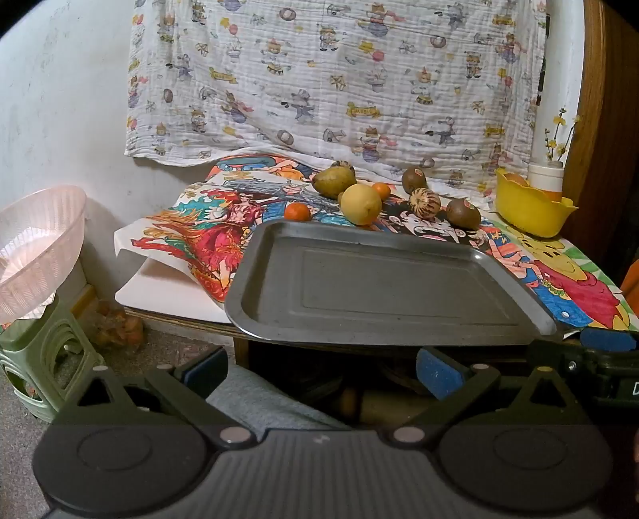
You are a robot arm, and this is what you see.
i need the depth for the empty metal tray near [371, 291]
Looks like 264 millimetres.
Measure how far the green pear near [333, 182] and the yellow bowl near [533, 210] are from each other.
About 405 millimetres.
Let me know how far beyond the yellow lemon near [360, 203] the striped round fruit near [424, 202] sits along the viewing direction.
74 millimetres more distance.
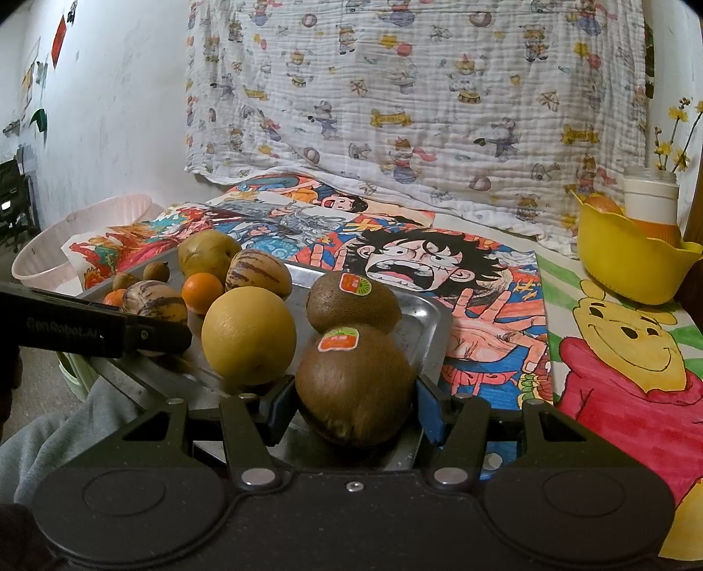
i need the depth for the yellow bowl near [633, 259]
Looks like 275 millimetres.
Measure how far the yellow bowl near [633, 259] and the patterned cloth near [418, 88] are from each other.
About 403 millimetres.
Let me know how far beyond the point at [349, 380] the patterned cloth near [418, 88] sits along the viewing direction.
324 millimetres more distance.
